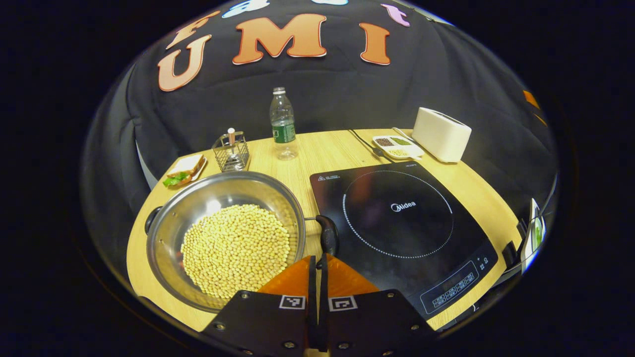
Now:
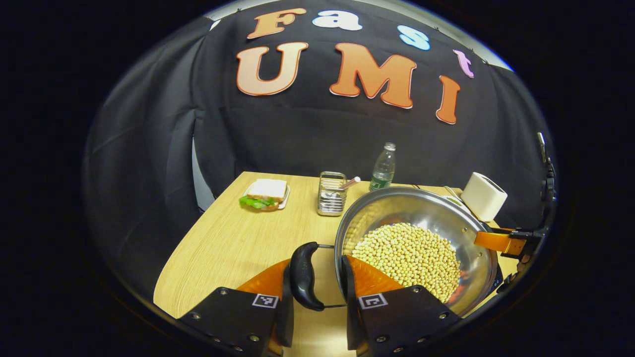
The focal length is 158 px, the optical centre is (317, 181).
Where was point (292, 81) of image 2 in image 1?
[200, 67]
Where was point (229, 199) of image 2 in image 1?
[163, 185]
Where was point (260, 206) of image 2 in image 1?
[175, 182]
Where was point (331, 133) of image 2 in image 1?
[244, 100]
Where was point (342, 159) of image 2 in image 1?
[262, 122]
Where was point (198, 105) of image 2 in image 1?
[135, 114]
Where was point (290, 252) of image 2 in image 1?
[191, 220]
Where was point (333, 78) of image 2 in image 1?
[235, 52]
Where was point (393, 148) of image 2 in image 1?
[281, 90]
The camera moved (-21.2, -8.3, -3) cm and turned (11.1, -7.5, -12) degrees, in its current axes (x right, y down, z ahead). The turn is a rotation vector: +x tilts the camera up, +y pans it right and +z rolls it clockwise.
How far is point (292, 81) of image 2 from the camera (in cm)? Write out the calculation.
In image 1: (200, 67)
Lens distortion: too large to triangulate
Depth by eye ~ 52.2 cm
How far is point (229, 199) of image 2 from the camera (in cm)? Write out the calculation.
In image 1: (163, 185)
Lens distortion: too large to triangulate
Depth by eye ~ 46.7 cm
